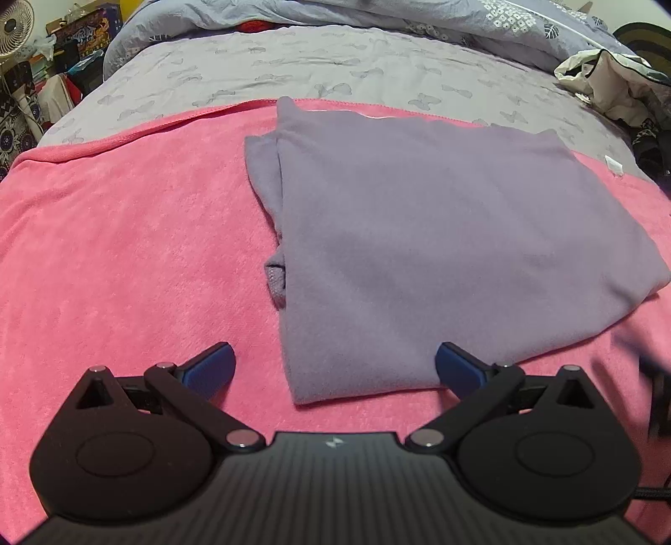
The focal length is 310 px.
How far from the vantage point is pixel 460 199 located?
0.214 meters

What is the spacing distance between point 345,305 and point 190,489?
120 mm

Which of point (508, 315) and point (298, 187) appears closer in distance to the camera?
point (508, 315)

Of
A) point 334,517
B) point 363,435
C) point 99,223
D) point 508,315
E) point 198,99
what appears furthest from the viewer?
point 198,99

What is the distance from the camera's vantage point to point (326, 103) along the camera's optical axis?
0.312m

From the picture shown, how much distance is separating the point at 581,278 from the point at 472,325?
4.78 inches

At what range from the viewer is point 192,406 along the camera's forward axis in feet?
0.235

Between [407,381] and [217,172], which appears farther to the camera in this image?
[217,172]

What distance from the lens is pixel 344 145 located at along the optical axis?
242mm

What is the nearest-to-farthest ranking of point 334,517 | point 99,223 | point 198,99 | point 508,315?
1. point 334,517
2. point 508,315
3. point 99,223
4. point 198,99

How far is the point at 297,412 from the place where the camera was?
13.1 cm

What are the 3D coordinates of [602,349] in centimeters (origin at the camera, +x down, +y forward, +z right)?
(5.4, 15.8, 18.8)

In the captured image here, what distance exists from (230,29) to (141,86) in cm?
35.5

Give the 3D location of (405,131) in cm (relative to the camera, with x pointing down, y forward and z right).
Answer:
(-13.7, 27.5, 6.5)

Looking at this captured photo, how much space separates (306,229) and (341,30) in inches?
26.43

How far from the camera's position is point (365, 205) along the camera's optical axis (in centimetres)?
19.3

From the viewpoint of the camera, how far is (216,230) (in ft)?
0.630

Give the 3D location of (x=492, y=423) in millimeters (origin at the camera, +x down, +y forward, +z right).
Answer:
(35, 61, 36)

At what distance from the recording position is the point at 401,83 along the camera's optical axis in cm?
39.0

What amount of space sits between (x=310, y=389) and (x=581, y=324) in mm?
181

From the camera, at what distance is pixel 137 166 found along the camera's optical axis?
23.3 cm

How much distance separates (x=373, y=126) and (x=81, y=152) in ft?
1.072
